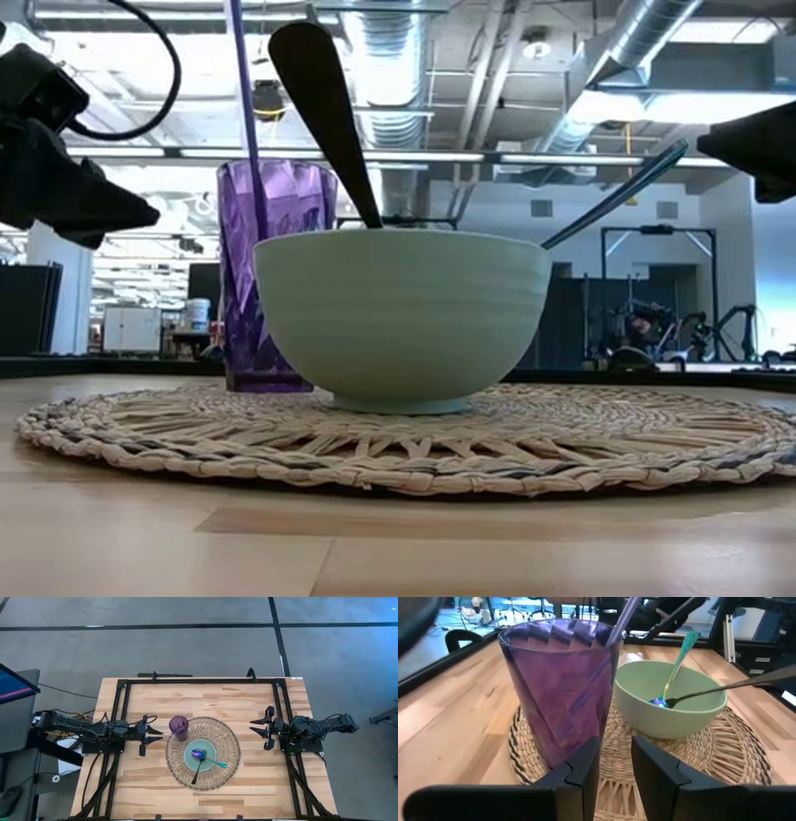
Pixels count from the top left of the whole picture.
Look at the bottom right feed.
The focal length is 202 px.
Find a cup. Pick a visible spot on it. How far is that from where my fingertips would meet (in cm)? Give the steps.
Where the fingertips would meet: at (617, 746), depth ≈ 11.0 cm
Cup: at (563, 690), depth ≈ 13.8 cm
Ahead = object depth - fingertip depth = 13.8 - 11.0 = 2.8 cm
Right of the fingertips ≈ -3.4 cm
Down from the fingertips ≈ -3.3 cm
Straight-line distance = √(ahead² + right² + down²) = √(2.8² + (-3.4)² + (-3.3)²) = 5.5 cm
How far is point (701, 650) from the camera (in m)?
0.687
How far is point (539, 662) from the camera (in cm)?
12.4
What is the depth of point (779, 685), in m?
0.473
